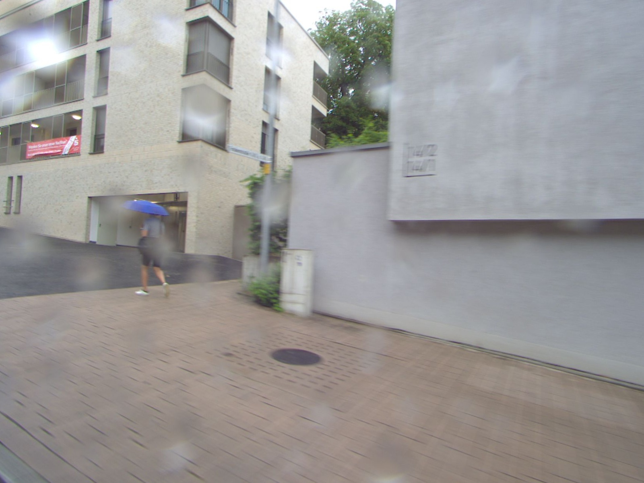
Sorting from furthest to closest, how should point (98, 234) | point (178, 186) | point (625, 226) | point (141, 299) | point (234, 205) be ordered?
point (98, 234)
point (234, 205)
point (178, 186)
point (141, 299)
point (625, 226)

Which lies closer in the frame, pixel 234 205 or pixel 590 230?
pixel 590 230

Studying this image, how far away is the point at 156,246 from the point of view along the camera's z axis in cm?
738

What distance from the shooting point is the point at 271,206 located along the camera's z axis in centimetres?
854

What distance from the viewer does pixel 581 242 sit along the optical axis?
5925mm

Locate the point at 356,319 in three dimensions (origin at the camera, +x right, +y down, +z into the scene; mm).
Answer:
(620, 1392, 7315)

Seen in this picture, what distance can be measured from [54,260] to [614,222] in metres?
13.4

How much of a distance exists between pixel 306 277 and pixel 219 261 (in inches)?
333

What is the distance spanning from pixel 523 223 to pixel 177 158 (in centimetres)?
1507

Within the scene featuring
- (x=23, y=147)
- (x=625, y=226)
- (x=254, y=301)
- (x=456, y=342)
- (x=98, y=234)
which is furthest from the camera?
(x=23, y=147)

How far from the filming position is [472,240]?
6582 millimetres

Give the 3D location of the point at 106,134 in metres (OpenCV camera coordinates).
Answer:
(-10.83, -5.19, 19.65)

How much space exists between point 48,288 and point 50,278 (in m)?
1.53

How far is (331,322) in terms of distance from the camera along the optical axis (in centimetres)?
726

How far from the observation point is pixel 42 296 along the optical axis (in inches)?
267

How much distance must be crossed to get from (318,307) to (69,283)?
5447mm

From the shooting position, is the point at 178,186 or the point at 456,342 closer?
the point at 456,342

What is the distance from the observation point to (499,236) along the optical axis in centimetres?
641

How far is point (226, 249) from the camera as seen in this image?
18558 millimetres

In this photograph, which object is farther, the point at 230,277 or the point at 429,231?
the point at 230,277

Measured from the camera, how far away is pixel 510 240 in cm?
633

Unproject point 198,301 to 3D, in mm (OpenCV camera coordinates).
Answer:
(-2350, 1107, 7437)

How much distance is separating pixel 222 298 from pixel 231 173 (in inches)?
465
